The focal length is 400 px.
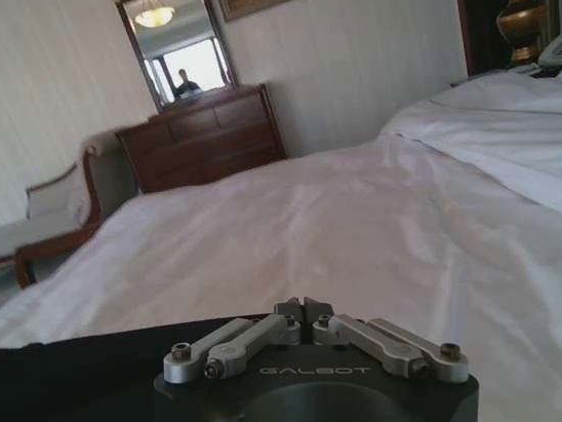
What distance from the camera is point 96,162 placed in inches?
110.07

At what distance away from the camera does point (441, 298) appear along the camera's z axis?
49.4 centimetres

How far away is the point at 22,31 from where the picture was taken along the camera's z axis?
3088 mm

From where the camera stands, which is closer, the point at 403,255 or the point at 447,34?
the point at 403,255

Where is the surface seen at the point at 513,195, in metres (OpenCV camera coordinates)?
(0.408, -0.027, 0.701)

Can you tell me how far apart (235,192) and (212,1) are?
2.38 meters

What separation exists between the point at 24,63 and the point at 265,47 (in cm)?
190.3

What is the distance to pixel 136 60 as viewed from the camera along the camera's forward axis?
3150mm

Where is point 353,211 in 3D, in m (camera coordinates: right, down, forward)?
(0.144, 0.000, 0.801)

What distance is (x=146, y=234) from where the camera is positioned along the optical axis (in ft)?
3.54

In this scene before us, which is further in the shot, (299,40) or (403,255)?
(299,40)

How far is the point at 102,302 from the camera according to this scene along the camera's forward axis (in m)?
0.75

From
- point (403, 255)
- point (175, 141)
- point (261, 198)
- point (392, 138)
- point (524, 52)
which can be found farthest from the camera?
point (175, 141)

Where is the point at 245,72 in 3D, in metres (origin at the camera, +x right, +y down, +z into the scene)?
(-0.278, -1.094, 3.186)

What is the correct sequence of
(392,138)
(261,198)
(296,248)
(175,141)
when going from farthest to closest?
(175,141) → (392,138) → (261,198) → (296,248)

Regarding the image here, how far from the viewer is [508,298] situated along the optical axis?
46.1 centimetres

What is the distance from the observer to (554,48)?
1.69 m

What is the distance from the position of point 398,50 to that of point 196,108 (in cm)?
161.6

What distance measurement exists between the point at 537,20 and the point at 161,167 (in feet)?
7.93

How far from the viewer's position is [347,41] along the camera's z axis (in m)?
3.10

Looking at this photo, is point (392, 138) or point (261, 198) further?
point (392, 138)

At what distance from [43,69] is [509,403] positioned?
374.3cm

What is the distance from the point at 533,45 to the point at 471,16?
1.17 metres
